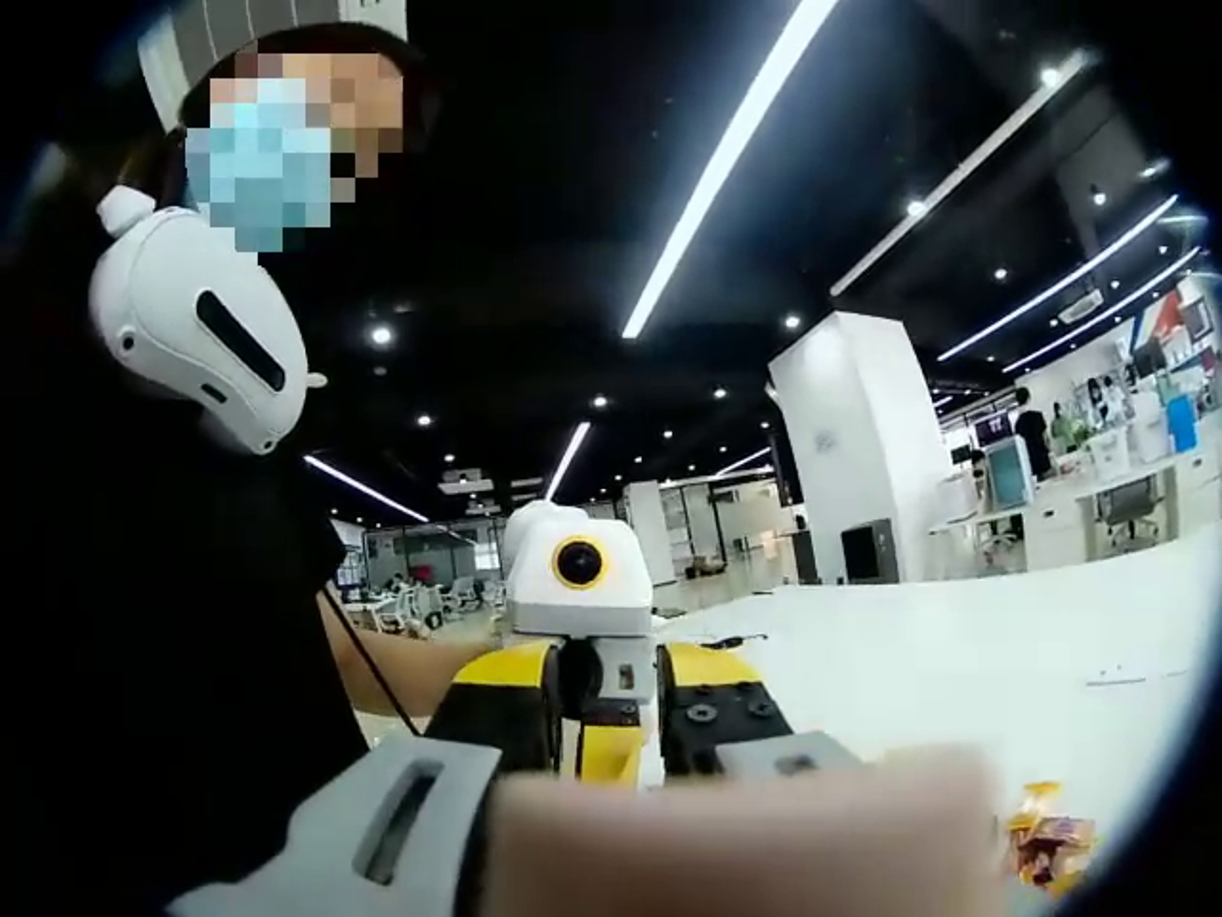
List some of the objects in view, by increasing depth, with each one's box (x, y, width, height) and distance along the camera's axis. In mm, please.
1. white desk: [342, 596, 55, 36]; 4672 mm
2. office chair: [372, 596, 31, 38]; 4841 mm
3. office chair: [395, 585, 23, 42]; 5269 mm
4. office chair: [416, 585, 27, 34]; 6030 mm
5. office chair: [443, 575, 38, 42]; 6172 mm

